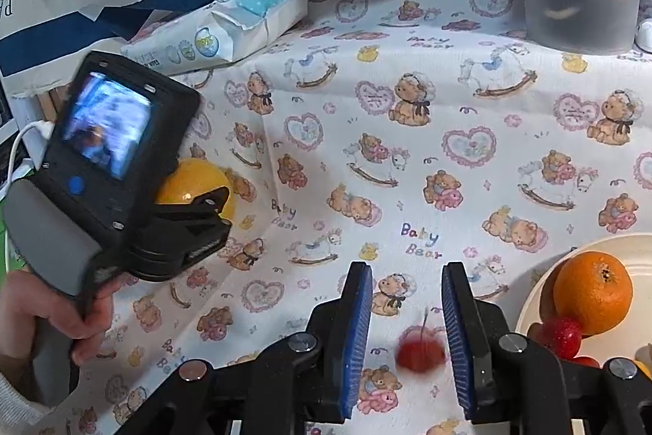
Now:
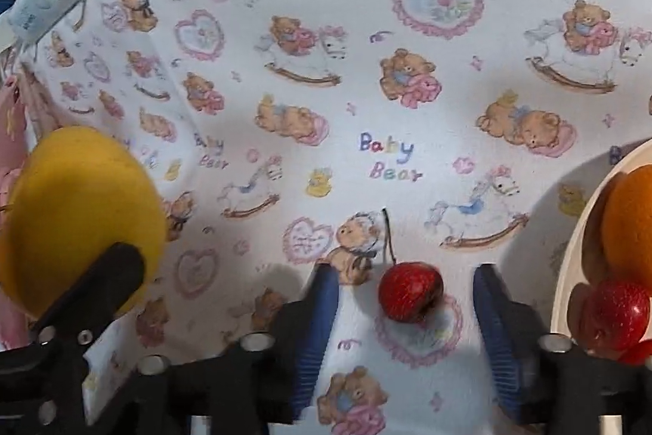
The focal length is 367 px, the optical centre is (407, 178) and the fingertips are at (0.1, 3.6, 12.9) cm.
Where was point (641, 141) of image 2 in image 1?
[590, 242]
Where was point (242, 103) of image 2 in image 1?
[321, 186]
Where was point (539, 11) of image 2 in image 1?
[528, 155]
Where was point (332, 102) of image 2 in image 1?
[388, 199]
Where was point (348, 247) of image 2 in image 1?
[386, 293]
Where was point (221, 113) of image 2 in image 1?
[301, 189]
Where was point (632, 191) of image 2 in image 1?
[572, 265]
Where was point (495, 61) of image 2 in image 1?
[498, 185]
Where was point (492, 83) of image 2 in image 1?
[495, 199]
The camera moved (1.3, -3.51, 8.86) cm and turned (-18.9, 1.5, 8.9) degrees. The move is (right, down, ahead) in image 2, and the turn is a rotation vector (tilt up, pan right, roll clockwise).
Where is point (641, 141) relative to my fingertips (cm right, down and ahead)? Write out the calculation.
In image 1: (590, 242)
Lens distortion: too large to triangulate
Estimated depth ≈ 15.8 cm
Right of the camera ≈ 11.9 cm
Down from the camera ≈ -1.9 cm
From the fingertips = (right, down, depth) - fingertips = (11.9, -1.9, 15.8) - (0.1, 3.6, 12.9) = (11.8, -5.5, 2.9) cm
Would the fingertips close on that exact spot? no
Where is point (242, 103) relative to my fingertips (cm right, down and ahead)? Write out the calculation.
In image 1: (321, 186)
Lens distortion: too large to triangulate
Estimated depth ≈ 20.1 cm
Right of the camera ≈ -9.9 cm
Down from the camera ≈ -4.5 cm
From the fingertips = (right, down, depth) - fingertips = (-9.9, -4.5, 20.1) - (0.1, 3.6, 12.9) = (-10.0, -8.1, 7.2) cm
Would the fingertips close on that exact spot? no
